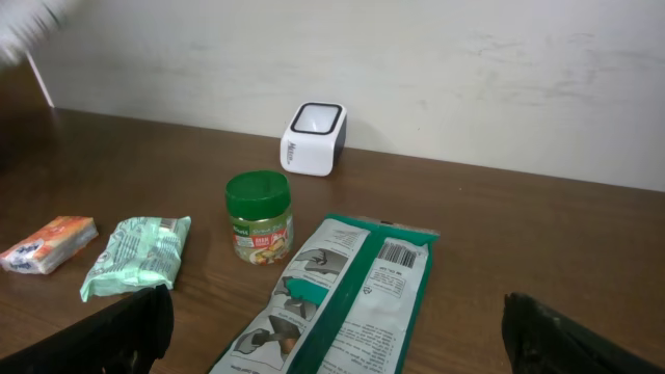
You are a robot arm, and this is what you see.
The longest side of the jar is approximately 9.8 cm.
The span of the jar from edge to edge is 6.2 cm.
